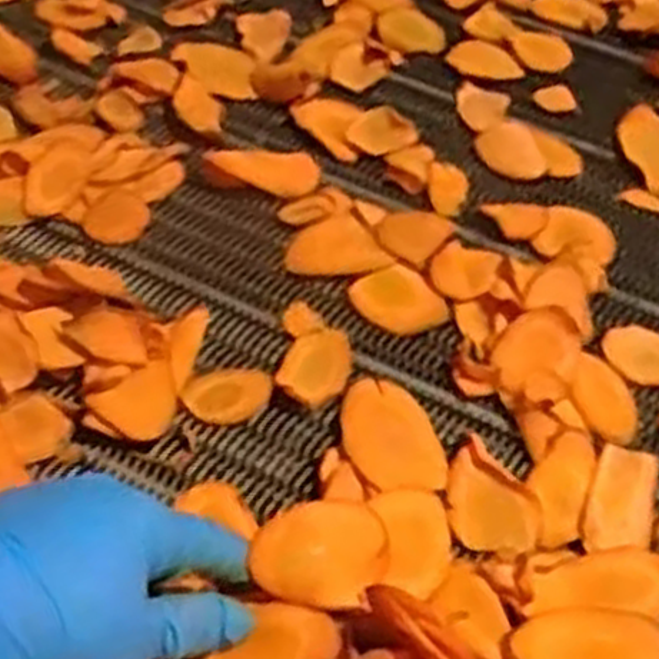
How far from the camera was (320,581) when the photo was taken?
431mm

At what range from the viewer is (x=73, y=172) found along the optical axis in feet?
2.08

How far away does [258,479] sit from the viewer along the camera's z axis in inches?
20.54

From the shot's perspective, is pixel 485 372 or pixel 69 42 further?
pixel 69 42

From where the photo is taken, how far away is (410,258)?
61.4cm

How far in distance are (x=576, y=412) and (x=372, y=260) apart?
0.459 ft

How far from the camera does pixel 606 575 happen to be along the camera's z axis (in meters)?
0.49

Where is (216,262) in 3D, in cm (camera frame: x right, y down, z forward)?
(-6.2, -3.7, 61.7)

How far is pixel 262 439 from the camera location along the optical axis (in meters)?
0.54

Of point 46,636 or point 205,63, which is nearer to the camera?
point 46,636

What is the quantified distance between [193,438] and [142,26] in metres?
0.34

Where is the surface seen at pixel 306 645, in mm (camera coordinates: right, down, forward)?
(-9, 118, 419)

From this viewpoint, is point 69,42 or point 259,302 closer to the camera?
point 259,302

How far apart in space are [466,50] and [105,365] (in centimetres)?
36.0

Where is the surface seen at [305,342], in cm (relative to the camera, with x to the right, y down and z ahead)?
(-1.2, 0.7, 57.1)

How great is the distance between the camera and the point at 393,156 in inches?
26.61

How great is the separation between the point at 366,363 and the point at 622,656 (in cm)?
18.5

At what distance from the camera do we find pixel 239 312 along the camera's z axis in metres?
0.58

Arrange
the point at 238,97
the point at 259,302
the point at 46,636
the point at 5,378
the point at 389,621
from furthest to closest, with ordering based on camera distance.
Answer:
the point at 238,97 > the point at 259,302 > the point at 5,378 > the point at 389,621 > the point at 46,636

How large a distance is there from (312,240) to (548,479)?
0.631 ft

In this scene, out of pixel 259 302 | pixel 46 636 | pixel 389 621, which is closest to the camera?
pixel 46 636

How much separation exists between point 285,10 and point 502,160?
0.662ft

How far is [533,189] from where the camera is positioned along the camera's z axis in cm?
66.9
